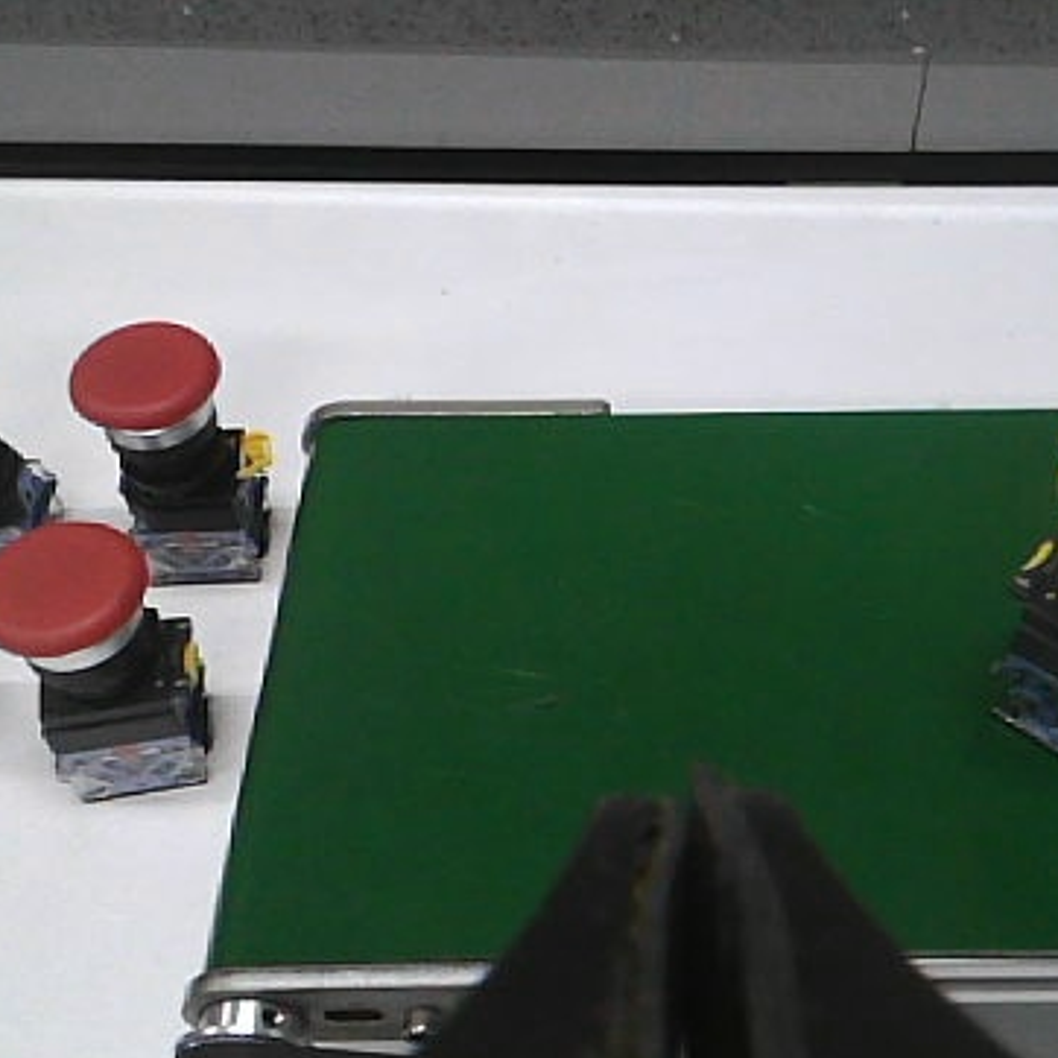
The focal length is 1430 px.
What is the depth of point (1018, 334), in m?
0.49
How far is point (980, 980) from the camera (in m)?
0.28
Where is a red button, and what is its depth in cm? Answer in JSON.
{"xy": [144, 375], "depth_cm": 37.1}
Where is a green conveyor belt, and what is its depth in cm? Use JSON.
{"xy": [542, 615], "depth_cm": 33.3}
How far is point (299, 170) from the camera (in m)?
0.55
